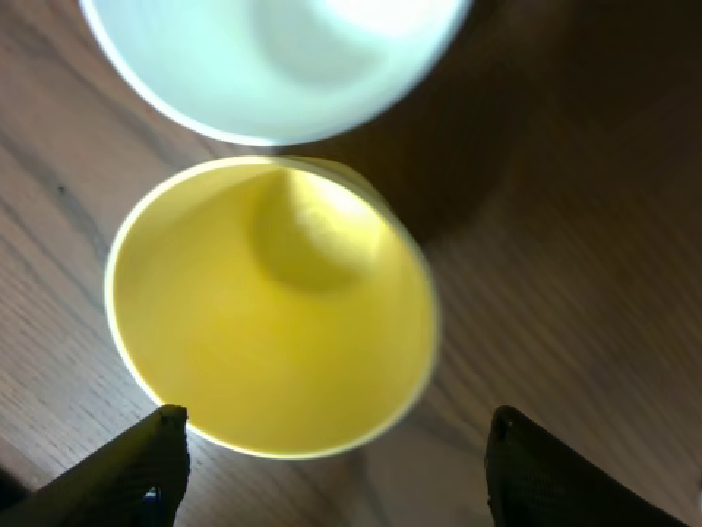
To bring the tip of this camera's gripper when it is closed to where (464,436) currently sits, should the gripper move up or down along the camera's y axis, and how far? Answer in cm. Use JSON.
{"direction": "down", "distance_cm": 4.3}

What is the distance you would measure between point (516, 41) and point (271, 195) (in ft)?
0.330

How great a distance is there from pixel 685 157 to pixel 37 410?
299 millimetres

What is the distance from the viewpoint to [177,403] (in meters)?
0.119

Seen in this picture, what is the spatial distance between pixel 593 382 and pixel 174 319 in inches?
6.62

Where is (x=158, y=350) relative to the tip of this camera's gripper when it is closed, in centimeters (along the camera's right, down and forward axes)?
(-4.6, -1.1, 2.9)

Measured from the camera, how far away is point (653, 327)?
0.628ft

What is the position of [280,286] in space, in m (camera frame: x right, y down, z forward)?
(-0.028, 0.009, 0.186)

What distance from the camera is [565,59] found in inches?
6.42

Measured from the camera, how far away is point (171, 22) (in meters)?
0.109

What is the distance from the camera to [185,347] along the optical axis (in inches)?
5.22

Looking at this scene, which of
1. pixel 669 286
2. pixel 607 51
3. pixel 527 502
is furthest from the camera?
pixel 669 286

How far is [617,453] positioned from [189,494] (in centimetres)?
20.2

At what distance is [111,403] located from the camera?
0.222 m

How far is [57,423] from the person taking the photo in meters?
0.228

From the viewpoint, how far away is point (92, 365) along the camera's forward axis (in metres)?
0.216

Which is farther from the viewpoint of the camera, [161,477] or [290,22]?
[290,22]

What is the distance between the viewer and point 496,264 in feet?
0.615

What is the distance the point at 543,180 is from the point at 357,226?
0.229 ft

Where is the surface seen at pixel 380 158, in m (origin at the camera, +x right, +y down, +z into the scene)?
(0.011, -0.039, 0.178)

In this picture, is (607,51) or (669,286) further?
(669,286)

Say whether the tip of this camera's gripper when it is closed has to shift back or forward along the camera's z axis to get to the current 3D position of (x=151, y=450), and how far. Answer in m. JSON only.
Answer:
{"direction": "back", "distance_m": 0.019}

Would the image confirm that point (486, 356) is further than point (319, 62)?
Yes

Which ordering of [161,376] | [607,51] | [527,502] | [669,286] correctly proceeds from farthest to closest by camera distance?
[669,286]
[607,51]
[161,376]
[527,502]

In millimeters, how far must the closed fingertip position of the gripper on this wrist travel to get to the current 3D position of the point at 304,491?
156

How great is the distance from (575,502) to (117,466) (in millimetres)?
63

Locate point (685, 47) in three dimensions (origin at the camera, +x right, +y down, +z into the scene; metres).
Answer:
(0.109, -0.071, 0.160)
